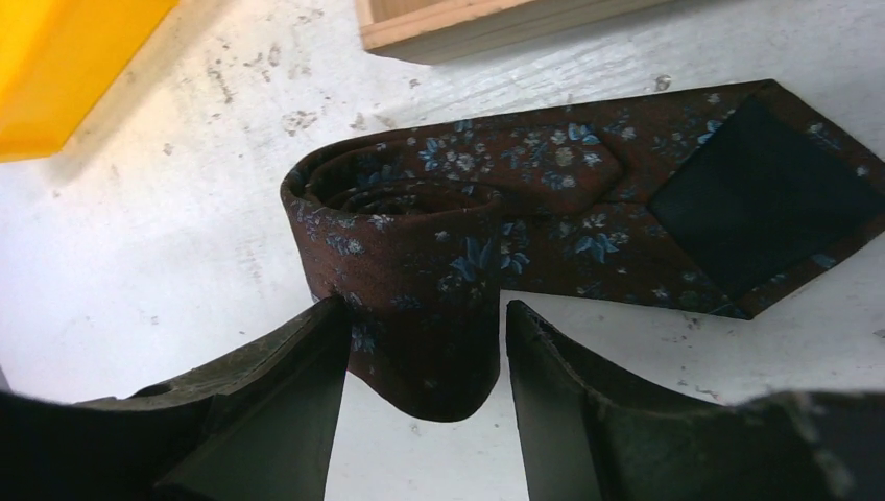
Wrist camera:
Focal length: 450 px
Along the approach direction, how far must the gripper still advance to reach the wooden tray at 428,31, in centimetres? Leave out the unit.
5.2
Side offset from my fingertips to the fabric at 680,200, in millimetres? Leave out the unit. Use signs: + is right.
85
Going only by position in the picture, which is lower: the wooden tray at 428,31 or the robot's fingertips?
the robot's fingertips
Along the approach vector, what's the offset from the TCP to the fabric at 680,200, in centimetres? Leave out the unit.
2.8
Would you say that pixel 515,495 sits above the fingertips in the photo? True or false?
false
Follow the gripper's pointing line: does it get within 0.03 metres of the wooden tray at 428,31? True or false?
false
